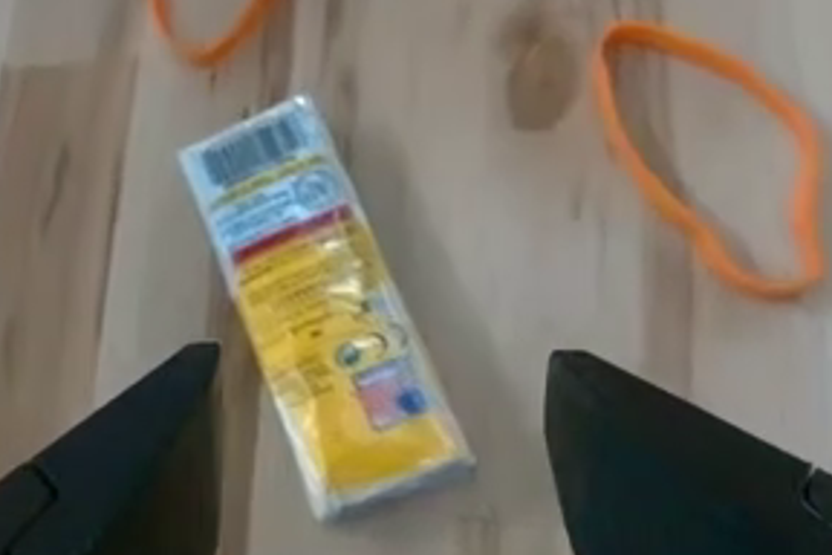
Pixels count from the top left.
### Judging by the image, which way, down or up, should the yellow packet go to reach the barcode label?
up

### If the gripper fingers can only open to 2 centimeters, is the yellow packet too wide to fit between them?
Yes.

